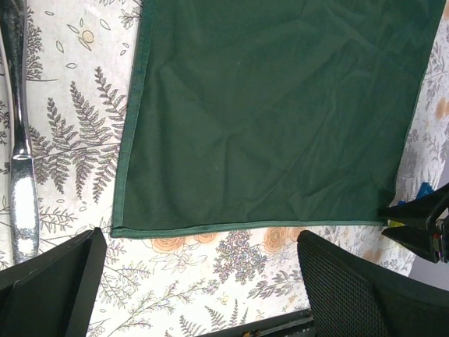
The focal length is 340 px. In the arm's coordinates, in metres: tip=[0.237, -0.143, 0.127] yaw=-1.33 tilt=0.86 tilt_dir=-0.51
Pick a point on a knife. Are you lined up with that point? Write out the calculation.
Knife: at (19, 185)
Where the gripper would land, going straight down: (97, 179)
Error right in the picture ≈ -0.050 m
Error up in the picture ≈ 0.004 m
Picture right, in the arm's axes = (cos(yaw), sin(yaw)) = (cos(-1.33), sin(-1.33)) = (0.238, -0.971)
Picture up, in the arm's axes = (-sin(yaw), cos(yaw)) = (0.971, 0.238)
Move = error right · picture right + error up · picture up = -0.050 · (0.238, -0.971) + 0.004 · (0.971, 0.238) = (-0.008, 0.050) m
Goal = tip + move = (0.237, -0.143) + (-0.008, 0.050) = (0.229, -0.093) m
Length of the move = √((-0.008)² + 0.050²) = 0.051 m
Lined up (within 0.02 m)? 0.051 ≥ 0.02, so no
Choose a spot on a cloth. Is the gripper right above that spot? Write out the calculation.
Cloth: at (276, 86)
Where the gripper would land, going straight down: (97, 179)
Error right in the picture ≈ 0.181 m
Error up in the picture ≈ 0.066 m
Picture right, in the arm's axes = (cos(yaw), sin(yaw)) = (cos(-1.33), sin(-1.33)) = (0.238, -0.971)
Picture up, in the arm's axes = (-sin(yaw), cos(yaw)) = (0.971, 0.238)
Move = error right · picture right + error up · picture up = 0.181 · (0.238, -0.971) + 0.066 · (0.971, 0.238) = (0.107, -0.160) m
Goal = tip + move = (0.237, -0.143) + (0.107, -0.160) = (0.344, -0.303) m
Length of the move = √(0.107² + (-0.160)²) = 0.192 m
Lined up (within 0.02 m)? 0.192 ≥ 0.02, so no
